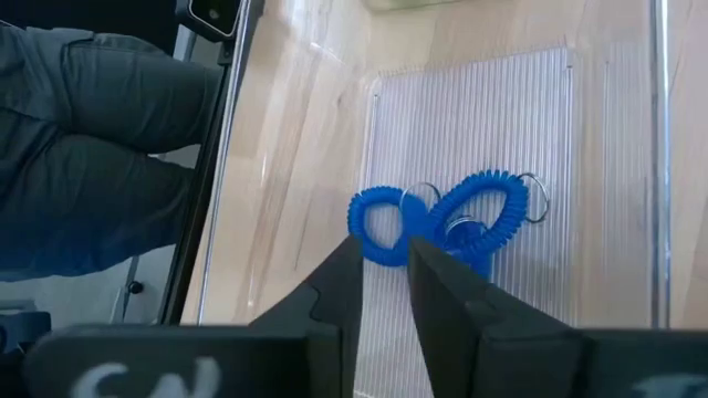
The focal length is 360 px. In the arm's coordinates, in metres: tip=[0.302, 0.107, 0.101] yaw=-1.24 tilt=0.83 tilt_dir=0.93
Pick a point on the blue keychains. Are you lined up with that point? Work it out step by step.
Blue keychains: pixel (443, 216)
Going straight down, the gripper lands at: (470, 280)
Gap right in the picture ≈ -0.009 m
Gap up in the picture ≈ 0.034 m
Picture right, in the arm's axes = (cos(yaw), sin(yaw)) = (cos(-1.24), sin(-1.24)) = (0.325, -0.946)
Picture up, in the arm's axes = (-sin(yaw), cos(yaw)) = (0.946, 0.325)
Move = gap right × picture right + gap up × picture up = -0.009 × (0.325, -0.946) + 0.034 × (0.946, 0.325) = (0.029, 0.020) m
Goal = tip + move = (0.302, 0.107) + (0.029, 0.020) = (0.331, 0.127) m
Length of the move = √(0.029² + 0.020²) = 0.035 m
Lined up (within 0.02 m)? 0.035 ≥ 0.02, so no
